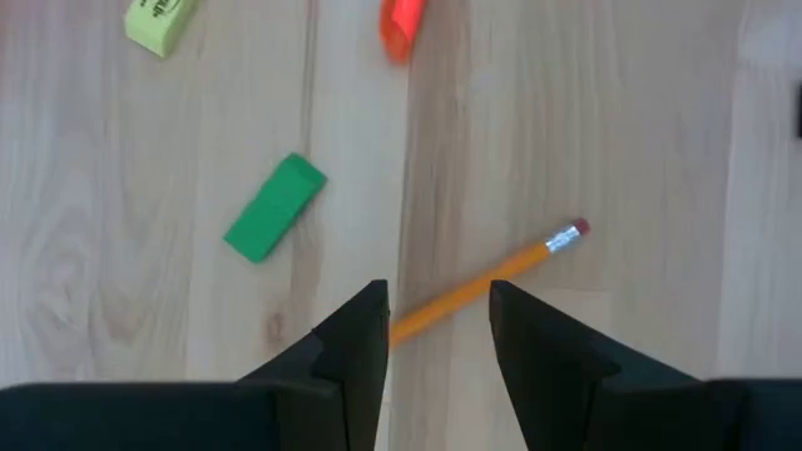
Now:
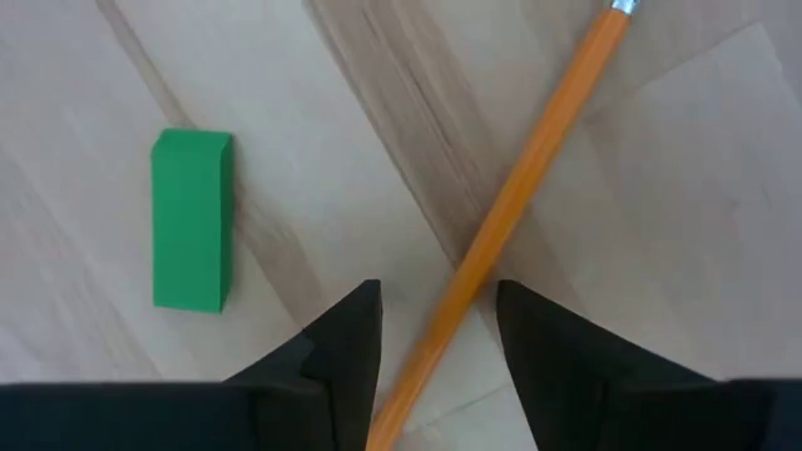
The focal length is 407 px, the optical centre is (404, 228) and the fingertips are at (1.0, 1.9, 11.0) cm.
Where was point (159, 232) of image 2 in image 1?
[254, 203]
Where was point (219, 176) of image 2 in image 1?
[307, 195]
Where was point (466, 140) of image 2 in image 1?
[442, 250]
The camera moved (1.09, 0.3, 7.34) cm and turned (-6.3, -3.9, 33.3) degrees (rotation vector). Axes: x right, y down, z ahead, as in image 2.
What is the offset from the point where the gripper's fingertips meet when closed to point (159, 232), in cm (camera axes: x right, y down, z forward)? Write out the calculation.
Same point in image 1: (254, 203)
Lens distortion: small
Corrected for the turn = (254, 203) rotated by (6.3, 3.9, -33.3) degrees = (281, 239)
Disparity in x = 281 - 159 = 122 px
Pixels from centre = 281 - 404 = -123 px
Depth = (focal length * move right - pixels from centre * move ahead) / disparity = (407 * 1.09 - (-123) * 7.34) / 122 = (443.63 - (-902.82)) / 122 = 1346.45 / 122 = 11.0 cm
Right of the camera = (x - centre x) * depth / focal length = (159 - 404) * 11.0 / 407 = -6.6 cm
Down from the camera = (y - centre y) * depth / focal length = (232 - 228) * 11.0 / 407 = 0.1 cm
From the fingertips = (right, down, depth) - fingertips = (-6.6, 0.1, 11.0) - (1.0, 1.9, 11.0) = (-7.6, -1.8, 0.0) cm
If I closed now, would that point be between the fingertips? no
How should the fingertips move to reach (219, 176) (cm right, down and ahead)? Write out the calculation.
Same point in image 1: (307, 195)
Lens distortion: small
Corrected for the turn = (307, 195) rotated by (6.3, 3.9, -33.3) degrees = (319, 204)
Disparity in x = 319 - 219 = 100 px
Pixels from centre = 319 - 404 = -85 px
Depth = (focal length * move right - pixels from centre * move ahead) / disparity = (407 * 1.09 - (-85) * 7.34) / 100 = (443.63 - (-623.9)) / 100 = 1067.53 / 100 = 10.7 cm
Right of the camera = (x - centre x) * depth / focal length = (219 - 404) * 10.7 / 407 = -4.9 cm
Down from the camera = (y - centre y) * depth / focal length = (176 - 228) * 10.7 / 407 = -1.4 cm
From the fingertips = (right, down, depth) - fingertips = (-4.9, -1.4, 10.7) - (1.0, 1.9, 11.0) = (-5.9, -3.3, -0.3) cm
If I closed now, would that point be between the fingertips? no
